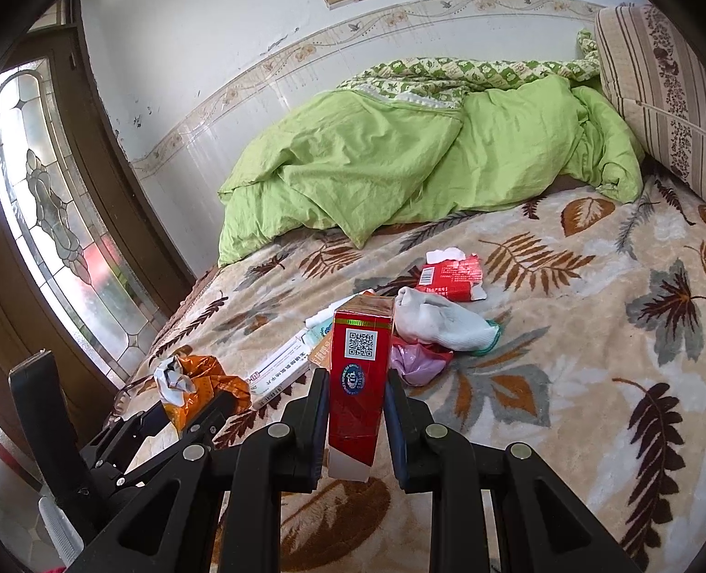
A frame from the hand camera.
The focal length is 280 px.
Prompt: What depth does the camera see the spot at pixel <448, 339> at?
[A] 40.5 centimetres
[B] 22.8 centimetres
Response: B

Prompt: Need depth of the spot at pixel <464, 335> from the camera.
[A] 64.0 centimetres
[B] 22.9 centimetres
[C] 38.3 centimetres
Response: B

Prompt: How far is the spot at pixel <503, 194> from me, looking through this camera?
[A] 63.9 centimetres
[B] 45.0 centimetres
[C] 90.9 centimetres
Response: B

Prompt: Farther one, the spot at pixel <476, 271> or the spot at pixel <427, 391>?
[A] the spot at pixel <427, 391>
[B] the spot at pixel <476, 271>
Response: B

Prompt: What depth would a depth sensor at the camera report for the spot at pixel <221, 225>?
[A] 102.9 centimetres
[B] 188.0 centimetres
[C] 343.6 centimetres
Response: A

Prompt: how far apart the spot at pixel <448, 339> and the spot at pixel <503, 194>
[A] 36.7 centimetres
[B] 54.3 centimetres
Response: A

Prompt: Could you estimate how far the spot at pixel <374, 189> is from the camera?
[A] 103.6 centimetres
[B] 49.7 centimetres
[C] 216.1 centimetres
[D] 23.8 centimetres
Response: B

Prompt: For the log: distance between the spot at pixel <221, 225> and the spot at pixel <374, 189>?
[A] 77.8 centimetres
[B] 35.4 centimetres
Response: A

